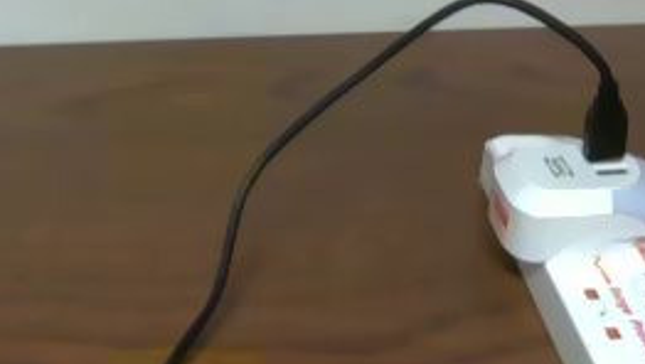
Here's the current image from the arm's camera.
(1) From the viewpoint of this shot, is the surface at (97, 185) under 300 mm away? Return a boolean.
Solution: false
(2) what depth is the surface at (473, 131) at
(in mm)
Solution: 488 mm
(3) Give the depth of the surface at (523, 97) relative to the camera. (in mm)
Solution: 525 mm
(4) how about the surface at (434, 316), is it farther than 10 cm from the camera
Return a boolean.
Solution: true
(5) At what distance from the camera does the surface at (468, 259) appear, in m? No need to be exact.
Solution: 0.39 m
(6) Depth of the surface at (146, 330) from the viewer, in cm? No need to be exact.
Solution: 34 cm
